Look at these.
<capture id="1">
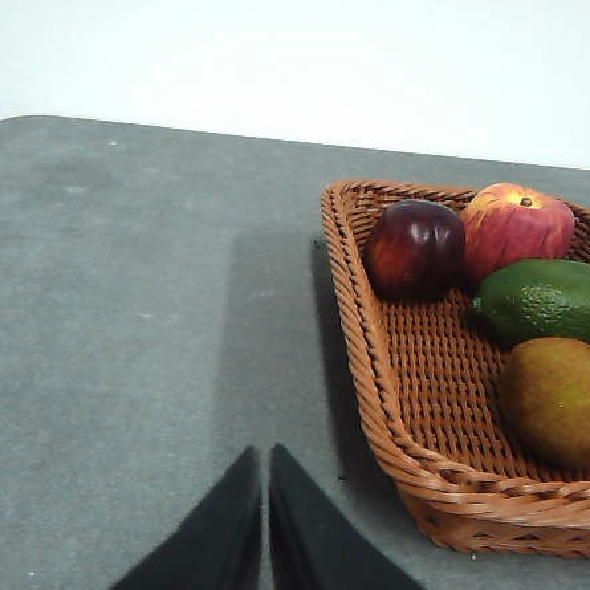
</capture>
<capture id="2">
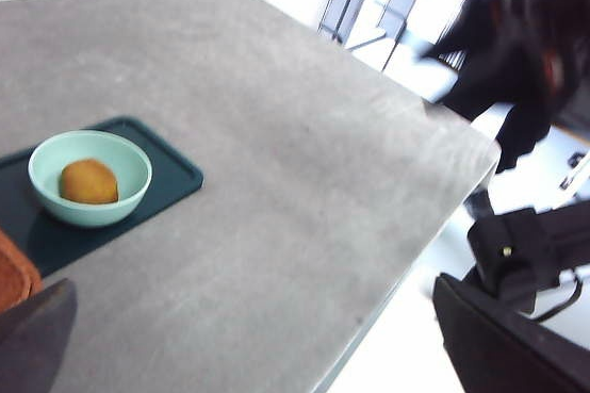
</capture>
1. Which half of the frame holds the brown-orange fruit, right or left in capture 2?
left
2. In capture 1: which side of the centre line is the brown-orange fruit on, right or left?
right
